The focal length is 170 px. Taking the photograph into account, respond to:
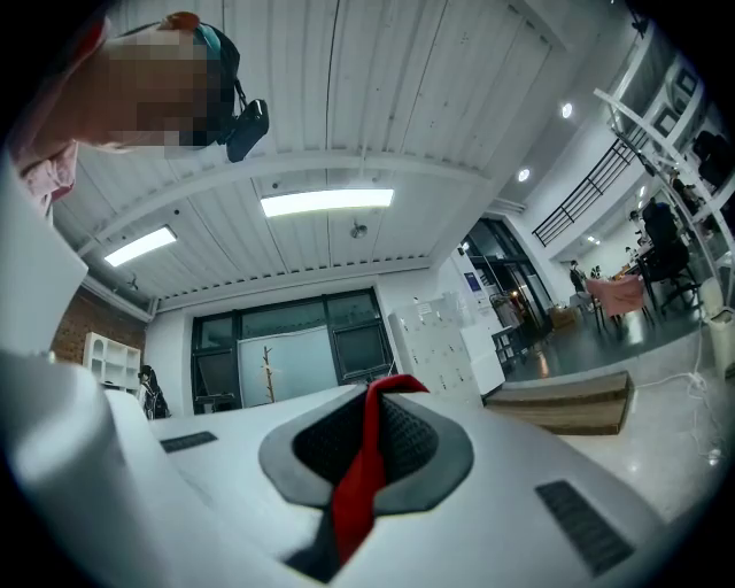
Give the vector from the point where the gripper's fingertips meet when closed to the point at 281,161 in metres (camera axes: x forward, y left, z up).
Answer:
(0.993, 0.731, 1.154)

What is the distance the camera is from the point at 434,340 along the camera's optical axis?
228.3 centimetres

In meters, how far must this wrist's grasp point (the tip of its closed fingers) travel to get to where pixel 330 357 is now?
2.832

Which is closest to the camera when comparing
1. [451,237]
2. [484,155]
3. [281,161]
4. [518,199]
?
[281,161]

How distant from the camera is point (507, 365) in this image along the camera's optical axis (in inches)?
102.62

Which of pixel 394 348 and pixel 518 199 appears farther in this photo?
pixel 518 199

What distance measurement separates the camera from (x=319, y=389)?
243.7cm

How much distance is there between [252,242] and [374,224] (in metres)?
1.672

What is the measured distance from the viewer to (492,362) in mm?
2197

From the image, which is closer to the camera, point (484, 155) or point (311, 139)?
point (311, 139)

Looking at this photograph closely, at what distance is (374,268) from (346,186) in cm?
161.1

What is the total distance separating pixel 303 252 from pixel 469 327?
9.022 feet

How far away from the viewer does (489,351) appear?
2280mm

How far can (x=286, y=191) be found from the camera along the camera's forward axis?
1.502 m

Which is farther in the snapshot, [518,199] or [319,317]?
[518,199]

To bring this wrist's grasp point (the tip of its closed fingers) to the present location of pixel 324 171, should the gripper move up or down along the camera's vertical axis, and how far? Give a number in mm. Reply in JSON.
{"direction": "up", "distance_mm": 1277}

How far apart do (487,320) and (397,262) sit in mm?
2181

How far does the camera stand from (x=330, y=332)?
9.298ft

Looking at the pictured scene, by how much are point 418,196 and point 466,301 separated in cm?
224.8

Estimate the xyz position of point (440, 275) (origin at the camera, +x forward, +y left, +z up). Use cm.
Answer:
(338.9, -140.3, 42.9)

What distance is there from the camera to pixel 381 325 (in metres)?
3.004

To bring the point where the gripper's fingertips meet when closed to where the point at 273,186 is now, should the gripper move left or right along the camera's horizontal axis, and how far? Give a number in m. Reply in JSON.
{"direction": "left", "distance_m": 0.964}

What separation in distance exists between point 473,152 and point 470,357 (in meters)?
2.708

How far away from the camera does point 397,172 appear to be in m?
1.643

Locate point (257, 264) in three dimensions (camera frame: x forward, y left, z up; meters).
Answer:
(2.306, 1.731, 0.473)

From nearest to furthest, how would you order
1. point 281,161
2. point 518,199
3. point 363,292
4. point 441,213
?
1. point 281,161
2. point 441,213
3. point 363,292
4. point 518,199

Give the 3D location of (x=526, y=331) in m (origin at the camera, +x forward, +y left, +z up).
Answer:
(3.489, -3.951, -0.908)
